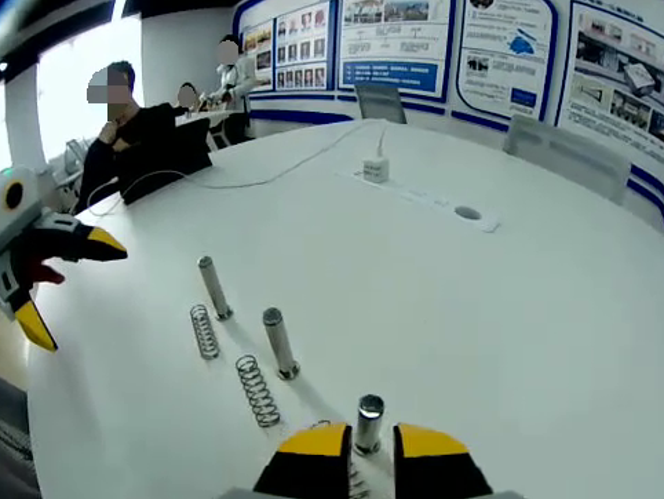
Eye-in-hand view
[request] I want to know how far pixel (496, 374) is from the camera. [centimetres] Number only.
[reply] 17.2
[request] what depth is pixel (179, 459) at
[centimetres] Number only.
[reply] 12.9
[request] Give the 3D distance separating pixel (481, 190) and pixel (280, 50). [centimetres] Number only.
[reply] 364.8
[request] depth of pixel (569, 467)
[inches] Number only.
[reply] 3.8
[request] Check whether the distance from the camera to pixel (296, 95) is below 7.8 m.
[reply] yes
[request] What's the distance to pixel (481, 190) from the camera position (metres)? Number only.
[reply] 0.467
